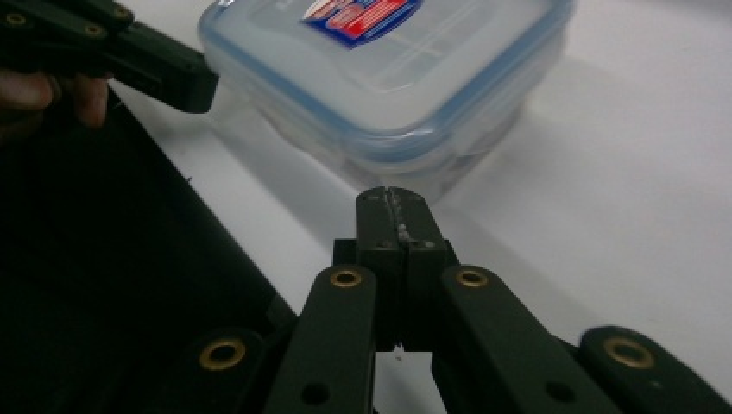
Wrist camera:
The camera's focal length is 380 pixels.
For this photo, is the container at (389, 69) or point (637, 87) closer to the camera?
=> The container at (389, 69), it seems.
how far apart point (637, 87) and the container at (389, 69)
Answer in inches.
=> About 4.4in, straight-line.
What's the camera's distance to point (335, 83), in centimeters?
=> 11.4cm from the camera.
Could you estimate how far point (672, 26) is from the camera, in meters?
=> Estimated at 0.164m.
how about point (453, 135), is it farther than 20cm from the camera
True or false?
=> False
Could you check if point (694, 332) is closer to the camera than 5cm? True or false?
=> False
